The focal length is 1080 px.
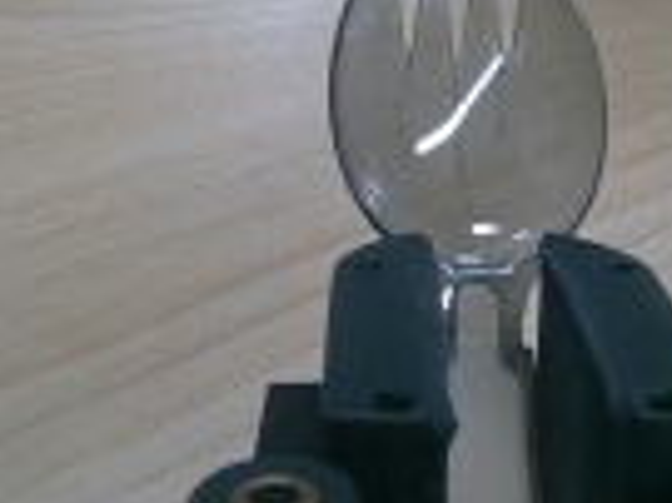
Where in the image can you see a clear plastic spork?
(465, 122)

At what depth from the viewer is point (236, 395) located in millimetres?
206

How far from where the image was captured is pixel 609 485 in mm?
78

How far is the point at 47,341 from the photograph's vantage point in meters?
0.21

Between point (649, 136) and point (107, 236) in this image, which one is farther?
point (649, 136)

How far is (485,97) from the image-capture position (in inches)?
5.47

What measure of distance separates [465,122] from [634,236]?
0.394 feet

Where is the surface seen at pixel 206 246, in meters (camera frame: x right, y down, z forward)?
(-0.027, -0.001, 0.228)

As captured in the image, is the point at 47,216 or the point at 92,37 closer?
the point at 47,216

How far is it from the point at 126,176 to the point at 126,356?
0.154 ft

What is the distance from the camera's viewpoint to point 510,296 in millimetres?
120

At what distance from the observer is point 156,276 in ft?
0.73

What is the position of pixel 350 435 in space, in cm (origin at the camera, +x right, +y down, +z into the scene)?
(0.1, 1.3, 7.8)

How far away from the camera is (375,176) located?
13.7 cm

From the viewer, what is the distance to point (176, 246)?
8.94 inches

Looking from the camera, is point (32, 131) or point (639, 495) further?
point (32, 131)

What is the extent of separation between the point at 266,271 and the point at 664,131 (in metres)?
0.11

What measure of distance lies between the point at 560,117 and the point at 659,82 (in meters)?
0.16
